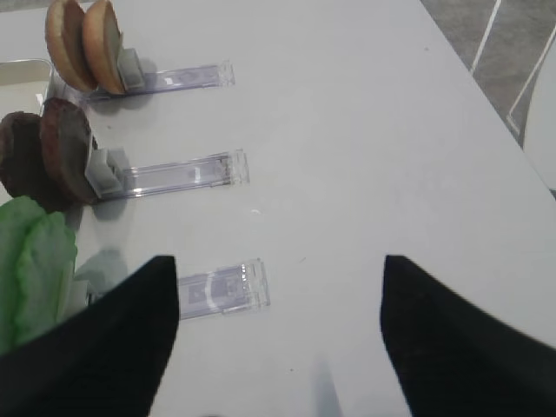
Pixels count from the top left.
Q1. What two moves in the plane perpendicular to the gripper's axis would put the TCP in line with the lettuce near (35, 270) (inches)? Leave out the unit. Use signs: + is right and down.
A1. (-5.0, 2.0)

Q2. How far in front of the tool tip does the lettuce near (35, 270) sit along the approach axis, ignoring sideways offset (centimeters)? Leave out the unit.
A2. 9.1

